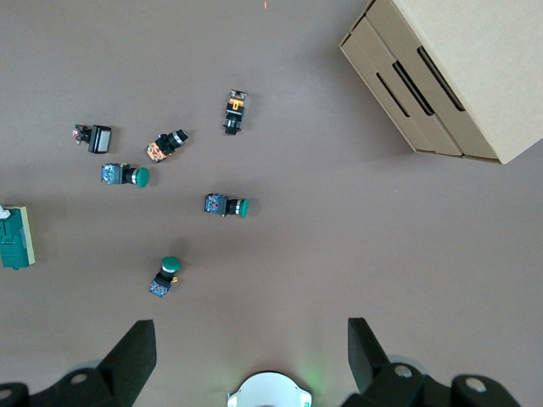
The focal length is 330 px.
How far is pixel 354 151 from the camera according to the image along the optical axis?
62.0 centimetres

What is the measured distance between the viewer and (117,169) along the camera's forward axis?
60.5 cm

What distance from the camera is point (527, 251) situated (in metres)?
0.66

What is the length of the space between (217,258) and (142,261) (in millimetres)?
157

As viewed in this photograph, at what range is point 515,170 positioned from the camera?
624 mm

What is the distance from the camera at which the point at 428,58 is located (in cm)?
35.4

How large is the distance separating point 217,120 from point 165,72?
0.413ft

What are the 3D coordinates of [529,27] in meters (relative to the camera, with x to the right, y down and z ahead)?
(0.268, -0.185, 0.341)

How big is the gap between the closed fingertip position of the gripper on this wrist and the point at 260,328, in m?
0.58

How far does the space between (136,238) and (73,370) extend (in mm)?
358

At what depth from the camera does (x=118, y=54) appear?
0.58 metres

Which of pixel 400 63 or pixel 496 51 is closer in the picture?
pixel 496 51

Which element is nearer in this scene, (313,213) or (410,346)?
(313,213)

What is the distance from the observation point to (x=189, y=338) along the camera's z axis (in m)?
0.71

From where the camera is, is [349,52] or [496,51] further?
[349,52]

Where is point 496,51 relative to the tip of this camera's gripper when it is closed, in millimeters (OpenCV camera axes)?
(248, -223, 182)

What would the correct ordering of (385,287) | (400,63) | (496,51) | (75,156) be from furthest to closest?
1. (385,287)
2. (75,156)
3. (400,63)
4. (496,51)

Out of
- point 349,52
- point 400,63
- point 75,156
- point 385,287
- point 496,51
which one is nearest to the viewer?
point 496,51

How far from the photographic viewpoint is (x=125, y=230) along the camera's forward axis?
2.160 ft

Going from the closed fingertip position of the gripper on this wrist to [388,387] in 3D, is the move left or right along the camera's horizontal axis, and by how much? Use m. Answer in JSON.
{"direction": "right", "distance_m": 0.045}

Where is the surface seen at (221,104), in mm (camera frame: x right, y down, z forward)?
(-95, -184, 603)

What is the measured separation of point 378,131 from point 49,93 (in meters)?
0.61

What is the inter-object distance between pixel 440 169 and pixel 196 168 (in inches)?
18.42

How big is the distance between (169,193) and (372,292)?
1.517 feet

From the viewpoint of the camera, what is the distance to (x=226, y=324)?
0.70 meters

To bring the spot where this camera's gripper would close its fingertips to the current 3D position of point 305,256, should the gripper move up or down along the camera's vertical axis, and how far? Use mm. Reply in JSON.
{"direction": "down", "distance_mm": 45}

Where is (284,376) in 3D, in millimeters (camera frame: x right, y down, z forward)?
(25, 383, 729)
